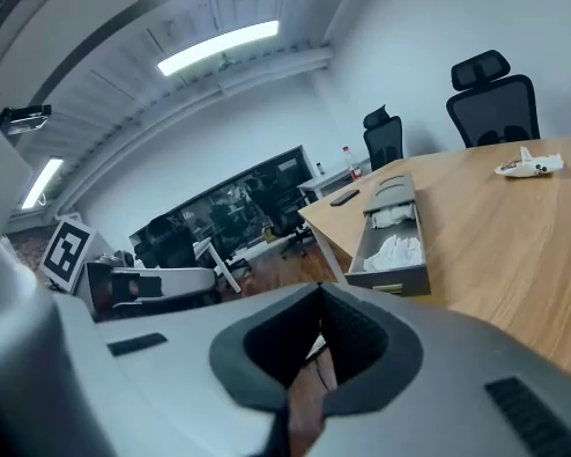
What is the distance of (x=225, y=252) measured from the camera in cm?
251.4

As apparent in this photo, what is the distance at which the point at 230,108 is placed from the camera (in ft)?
8.07

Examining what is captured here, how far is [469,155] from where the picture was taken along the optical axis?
416 millimetres

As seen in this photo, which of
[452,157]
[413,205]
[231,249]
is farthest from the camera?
[231,249]

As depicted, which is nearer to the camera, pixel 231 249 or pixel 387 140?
pixel 387 140

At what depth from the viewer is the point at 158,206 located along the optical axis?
2.78 meters

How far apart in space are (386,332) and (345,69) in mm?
2914

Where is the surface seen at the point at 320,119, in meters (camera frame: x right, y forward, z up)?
(0.563, 2.621, 1.883)

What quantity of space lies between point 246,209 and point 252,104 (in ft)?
5.86

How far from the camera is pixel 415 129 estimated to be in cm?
134.2

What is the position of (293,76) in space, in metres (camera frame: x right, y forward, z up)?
(0.023, 2.373, 2.606)

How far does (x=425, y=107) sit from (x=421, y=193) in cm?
153.5

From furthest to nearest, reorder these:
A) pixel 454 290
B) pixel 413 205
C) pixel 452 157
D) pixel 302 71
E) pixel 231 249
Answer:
pixel 231 249
pixel 302 71
pixel 452 157
pixel 413 205
pixel 454 290

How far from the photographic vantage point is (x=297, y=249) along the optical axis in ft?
8.05

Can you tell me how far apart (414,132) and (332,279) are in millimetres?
1774

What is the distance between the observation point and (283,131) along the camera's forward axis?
264.4 cm

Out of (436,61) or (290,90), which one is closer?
(436,61)

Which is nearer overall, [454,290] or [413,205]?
[454,290]

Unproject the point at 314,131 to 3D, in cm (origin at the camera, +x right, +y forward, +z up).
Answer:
(46.6, 267.3, 166.3)

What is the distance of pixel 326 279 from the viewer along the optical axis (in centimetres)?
154.5

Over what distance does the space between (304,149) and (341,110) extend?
0.93m

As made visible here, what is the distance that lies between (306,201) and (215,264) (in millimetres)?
1682

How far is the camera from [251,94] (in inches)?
95.27
